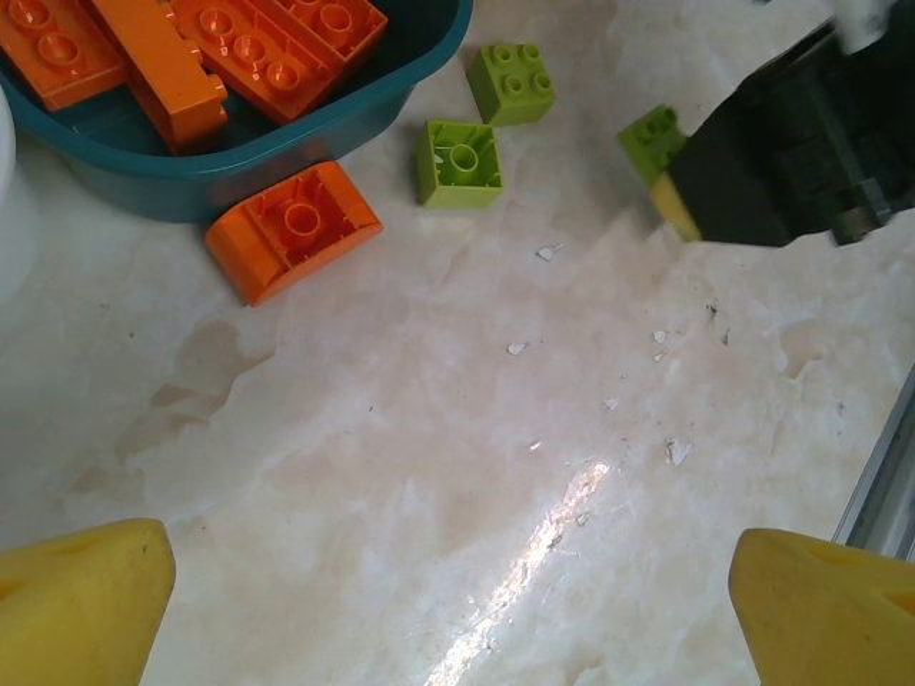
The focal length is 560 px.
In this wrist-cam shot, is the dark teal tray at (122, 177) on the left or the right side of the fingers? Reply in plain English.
From the hand's current position, the dark teal tray at (122, 177) is to the left.
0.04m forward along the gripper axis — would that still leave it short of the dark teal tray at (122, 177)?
yes
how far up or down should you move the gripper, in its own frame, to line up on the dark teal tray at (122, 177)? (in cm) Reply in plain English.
The up/down offset of the dark teal tray at (122, 177) from the tool axis, in the end effector's frame, is 4.5cm up.
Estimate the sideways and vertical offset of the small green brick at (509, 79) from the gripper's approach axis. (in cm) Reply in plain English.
The sideways and vertical offset from the gripper's axis to the small green brick at (509, 79) is 2.6cm to the right and 7.0cm up.
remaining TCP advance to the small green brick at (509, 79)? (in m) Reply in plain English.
Only counting the approach direction, the small green brick at (509, 79) is forward of the fingertip plane by 0.218m.
